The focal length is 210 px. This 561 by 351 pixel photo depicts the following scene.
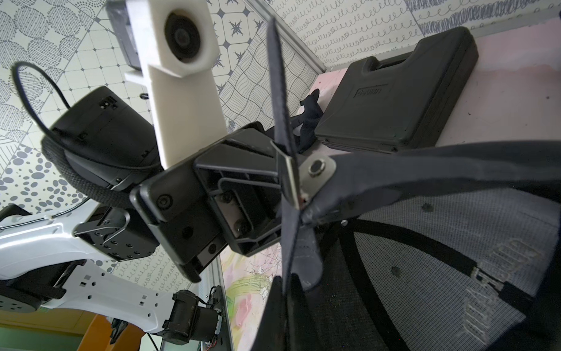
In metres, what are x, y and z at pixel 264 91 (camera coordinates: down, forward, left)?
(-0.283, 0.732, 0.056)

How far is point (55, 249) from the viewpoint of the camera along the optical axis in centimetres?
23.5

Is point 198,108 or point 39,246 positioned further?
point 39,246

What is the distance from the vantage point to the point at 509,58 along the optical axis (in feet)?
0.90

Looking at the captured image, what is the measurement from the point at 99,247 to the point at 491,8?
0.61 meters

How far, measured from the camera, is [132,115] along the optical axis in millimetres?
165

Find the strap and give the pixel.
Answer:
[278, 94]

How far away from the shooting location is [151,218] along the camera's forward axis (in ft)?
0.37

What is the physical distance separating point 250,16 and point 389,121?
23.39 inches

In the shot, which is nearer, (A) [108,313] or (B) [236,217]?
(B) [236,217]

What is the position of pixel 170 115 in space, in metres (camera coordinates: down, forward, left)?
(-0.032, 0.118, 0.063)

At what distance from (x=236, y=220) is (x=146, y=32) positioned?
9.8cm

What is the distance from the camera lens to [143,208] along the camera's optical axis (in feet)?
0.36

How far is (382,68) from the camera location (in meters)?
0.41

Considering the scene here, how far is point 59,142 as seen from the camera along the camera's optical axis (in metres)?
0.14

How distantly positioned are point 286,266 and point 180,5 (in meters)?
0.12

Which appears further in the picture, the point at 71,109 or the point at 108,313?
the point at 108,313

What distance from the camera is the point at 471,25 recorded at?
0.35 m
